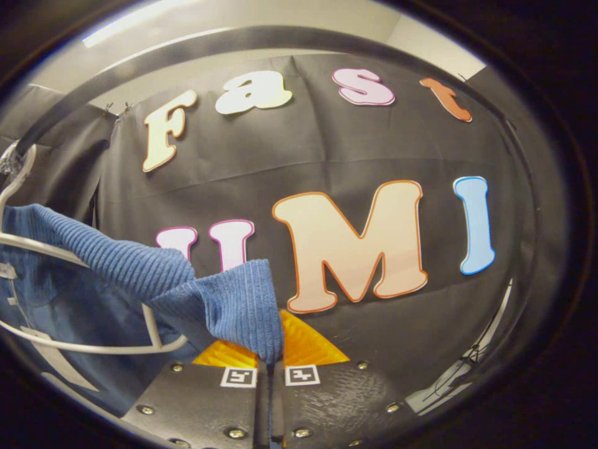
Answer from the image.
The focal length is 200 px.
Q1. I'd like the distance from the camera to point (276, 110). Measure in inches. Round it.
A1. roughly 19 inches

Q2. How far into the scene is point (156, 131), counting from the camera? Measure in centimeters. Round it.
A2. roughly 52 centimeters

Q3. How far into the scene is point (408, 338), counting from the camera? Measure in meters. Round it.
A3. roughly 0.39 meters

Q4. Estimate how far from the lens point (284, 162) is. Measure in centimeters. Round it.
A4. roughly 47 centimeters

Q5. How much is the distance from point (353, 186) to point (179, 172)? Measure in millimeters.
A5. roughly 494 millimeters

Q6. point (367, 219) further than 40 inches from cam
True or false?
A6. false

